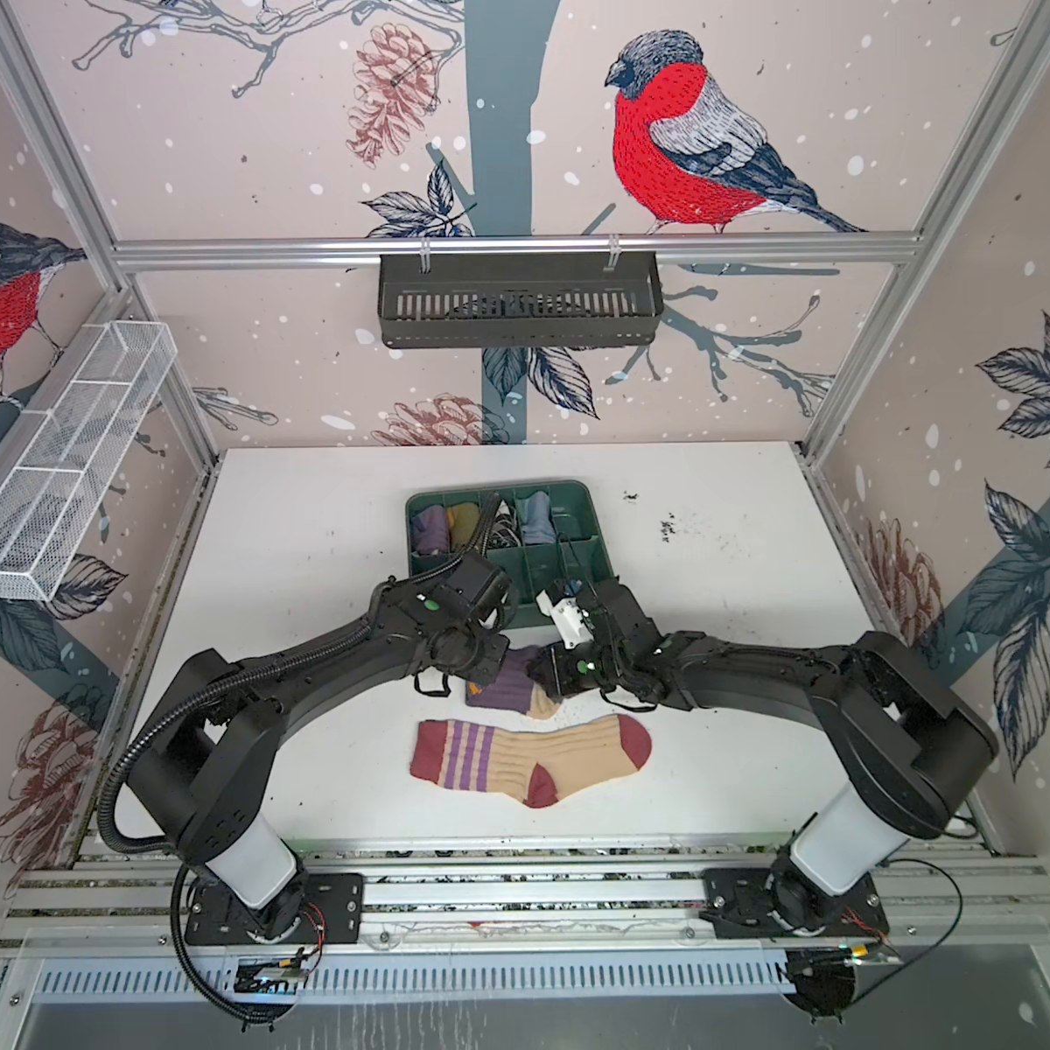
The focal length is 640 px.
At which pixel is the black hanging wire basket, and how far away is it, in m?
(497, 305), 1.074 m
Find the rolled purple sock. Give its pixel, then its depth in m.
(435, 527), 1.023 m
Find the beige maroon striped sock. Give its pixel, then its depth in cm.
(537, 766), 84.4 cm
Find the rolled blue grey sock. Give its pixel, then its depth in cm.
(538, 528), 102.1 cm
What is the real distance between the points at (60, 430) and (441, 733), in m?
0.627
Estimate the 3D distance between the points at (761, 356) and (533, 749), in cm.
77.2
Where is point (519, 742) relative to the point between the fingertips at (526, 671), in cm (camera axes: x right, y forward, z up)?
-1.2, -3.6, -8.7
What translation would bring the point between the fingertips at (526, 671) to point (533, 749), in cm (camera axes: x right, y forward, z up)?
0.7, -3.9, -9.5
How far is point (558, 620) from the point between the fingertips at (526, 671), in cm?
10.7
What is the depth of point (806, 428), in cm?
123.0
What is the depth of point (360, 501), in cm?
116.2
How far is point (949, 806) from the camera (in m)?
0.451
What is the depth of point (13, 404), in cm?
78.1
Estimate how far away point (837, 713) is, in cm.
47.0
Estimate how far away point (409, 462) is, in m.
1.243
